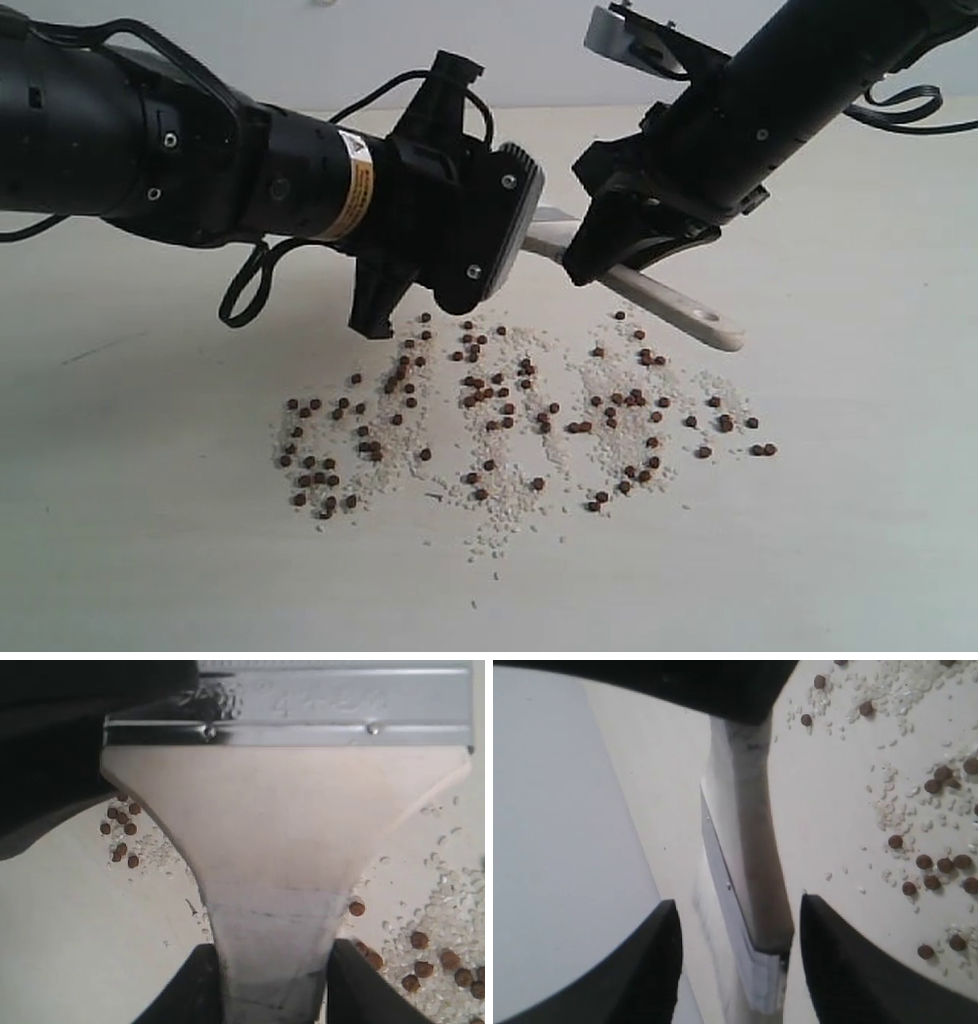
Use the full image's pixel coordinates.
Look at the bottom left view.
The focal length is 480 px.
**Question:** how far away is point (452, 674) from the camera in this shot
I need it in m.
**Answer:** About 0.088 m.

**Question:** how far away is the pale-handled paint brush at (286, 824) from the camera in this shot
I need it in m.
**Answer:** About 0.092 m.

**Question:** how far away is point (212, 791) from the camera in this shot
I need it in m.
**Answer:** About 0.094 m.

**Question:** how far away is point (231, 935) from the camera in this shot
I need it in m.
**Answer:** About 0.095 m.

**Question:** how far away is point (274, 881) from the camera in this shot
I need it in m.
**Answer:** About 0.093 m.

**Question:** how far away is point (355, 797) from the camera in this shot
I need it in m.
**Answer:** About 0.090 m.

